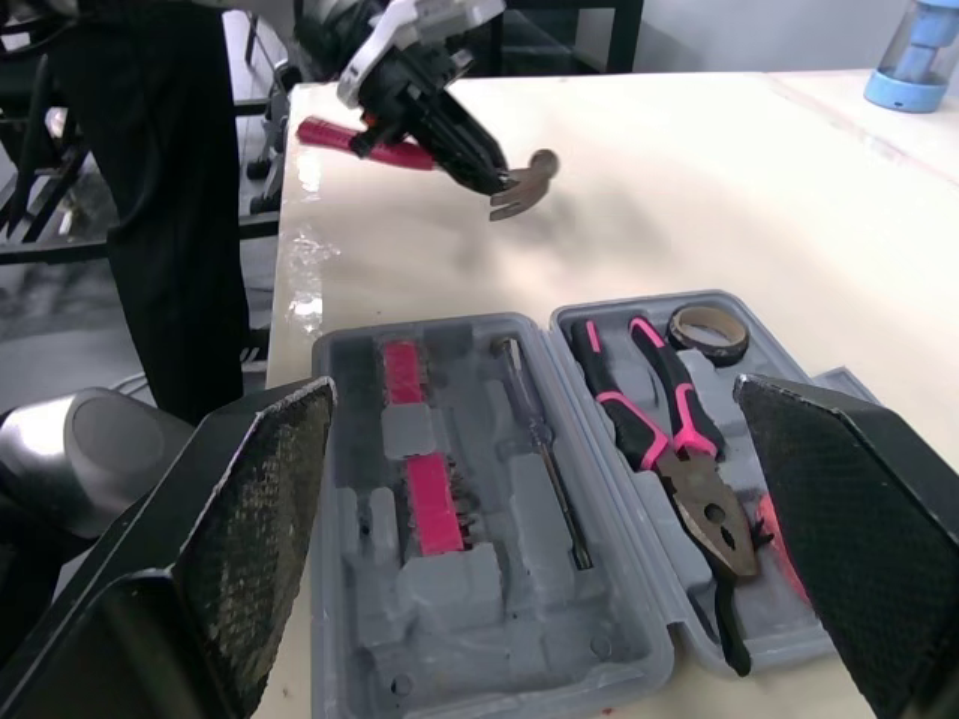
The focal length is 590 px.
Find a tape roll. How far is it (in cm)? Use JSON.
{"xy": [711, 330], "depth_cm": 32.8}
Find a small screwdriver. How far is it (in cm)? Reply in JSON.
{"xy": [504, 348], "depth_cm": 31.4}
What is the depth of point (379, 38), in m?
0.310
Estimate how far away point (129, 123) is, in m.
0.775
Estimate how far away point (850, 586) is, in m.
0.071
